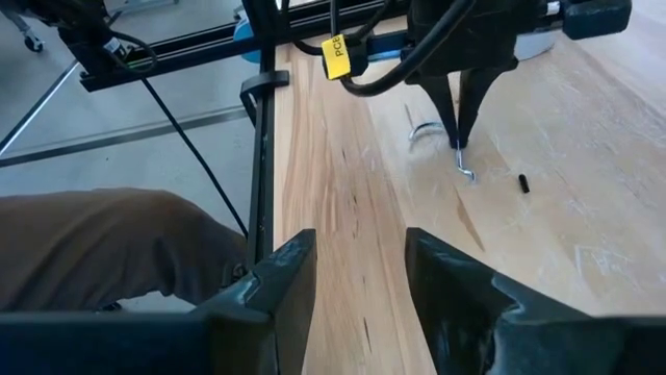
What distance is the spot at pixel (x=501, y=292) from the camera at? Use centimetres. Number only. 6.3
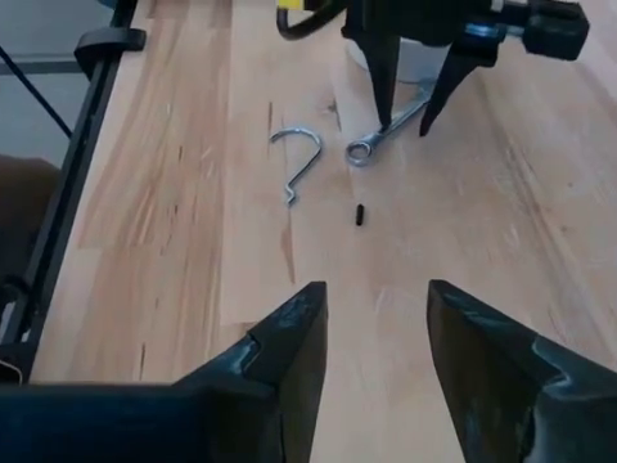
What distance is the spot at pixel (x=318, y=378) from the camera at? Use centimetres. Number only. 8.7
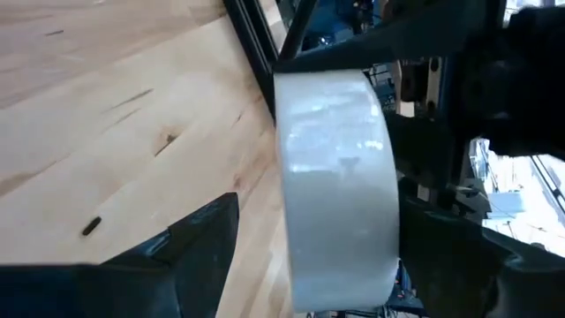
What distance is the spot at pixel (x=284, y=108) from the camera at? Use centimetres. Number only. 10.2
